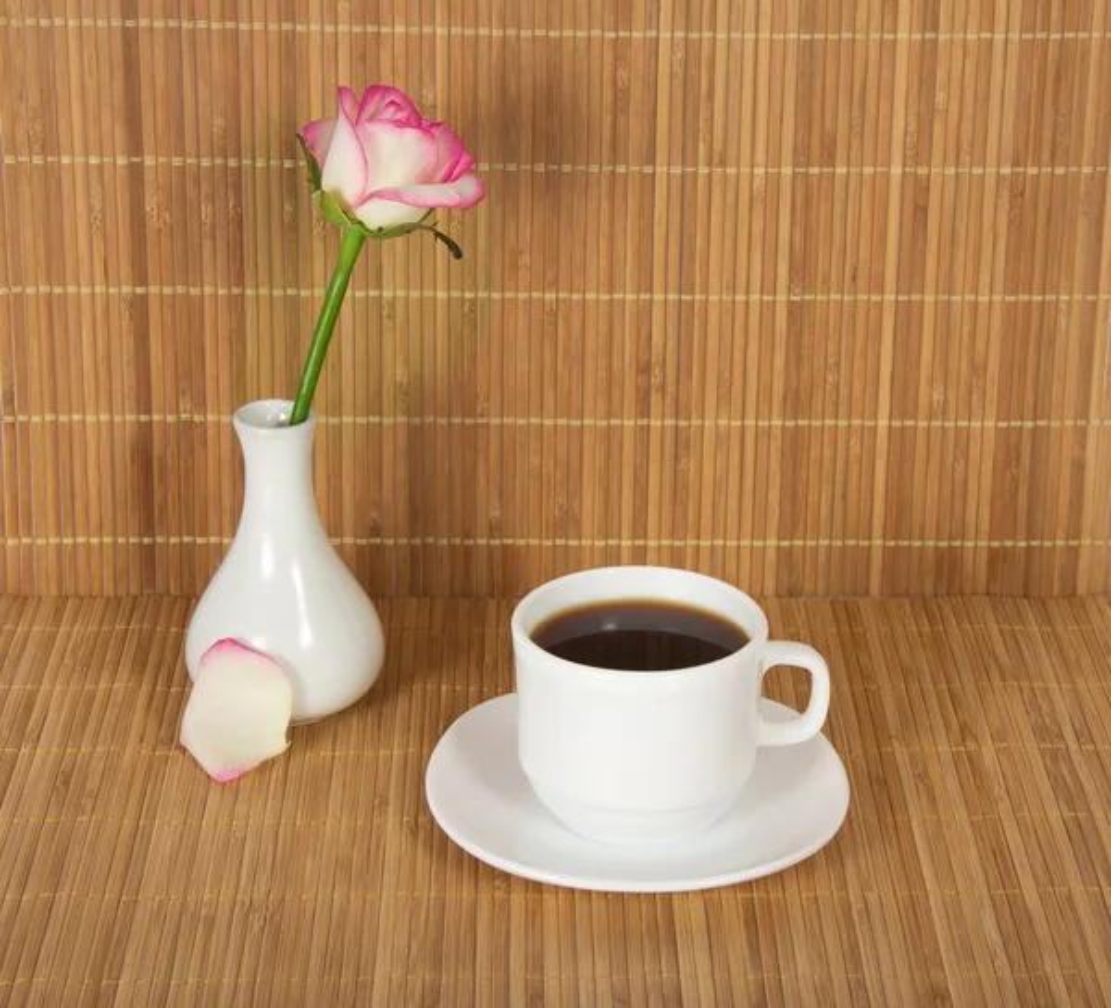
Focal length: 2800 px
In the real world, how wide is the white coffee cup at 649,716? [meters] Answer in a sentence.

For the white coffee cup at 649,716, the width is 0.090m.

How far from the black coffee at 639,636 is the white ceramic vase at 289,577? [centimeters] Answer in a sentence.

The distance from the white ceramic vase at 289,577 to the black coffee at 639,636 is 13.3cm.

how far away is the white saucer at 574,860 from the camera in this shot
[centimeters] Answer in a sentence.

From the viewpoint of this photo, the white saucer at 574,860 is 91.4cm away.

